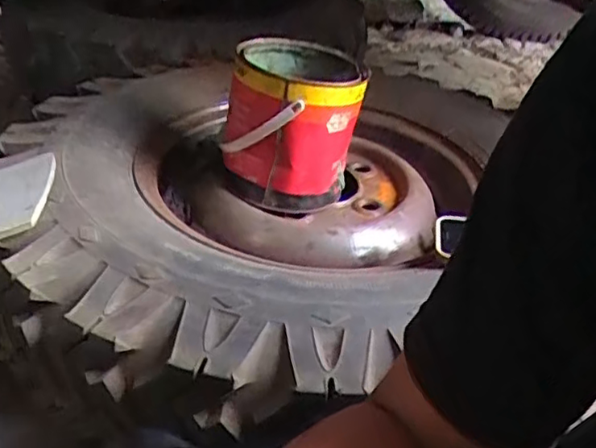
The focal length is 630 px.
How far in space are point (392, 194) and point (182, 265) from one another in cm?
34.0

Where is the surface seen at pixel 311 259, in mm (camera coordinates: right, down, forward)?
(14, 36, 653)

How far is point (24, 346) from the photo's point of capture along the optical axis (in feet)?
1.868

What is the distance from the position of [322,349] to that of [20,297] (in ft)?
0.866

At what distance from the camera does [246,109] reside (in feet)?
2.126

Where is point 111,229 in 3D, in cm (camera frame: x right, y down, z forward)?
(-17.0, 0.5, 57.6)

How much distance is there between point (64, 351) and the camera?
0.528 metres

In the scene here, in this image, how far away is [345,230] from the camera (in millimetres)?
691

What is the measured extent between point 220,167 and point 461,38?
1.234 m

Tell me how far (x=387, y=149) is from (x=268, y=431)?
0.457m

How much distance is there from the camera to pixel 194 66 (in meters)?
0.798

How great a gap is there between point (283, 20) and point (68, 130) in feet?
1.230

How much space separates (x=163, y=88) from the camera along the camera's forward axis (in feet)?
2.660

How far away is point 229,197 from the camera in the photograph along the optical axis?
2.253 ft

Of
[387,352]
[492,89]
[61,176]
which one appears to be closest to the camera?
[387,352]

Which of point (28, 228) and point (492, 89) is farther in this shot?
point (492, 89)

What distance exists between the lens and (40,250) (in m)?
0.559

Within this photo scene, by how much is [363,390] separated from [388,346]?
0.158 ft

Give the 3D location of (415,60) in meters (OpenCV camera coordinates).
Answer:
(0.298, -0.414, 1.598)

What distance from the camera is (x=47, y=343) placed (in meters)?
0.545

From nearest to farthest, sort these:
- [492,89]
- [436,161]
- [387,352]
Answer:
[387,352] < [436,161] < [492,89]

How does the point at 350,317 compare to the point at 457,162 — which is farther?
the point at 457,162
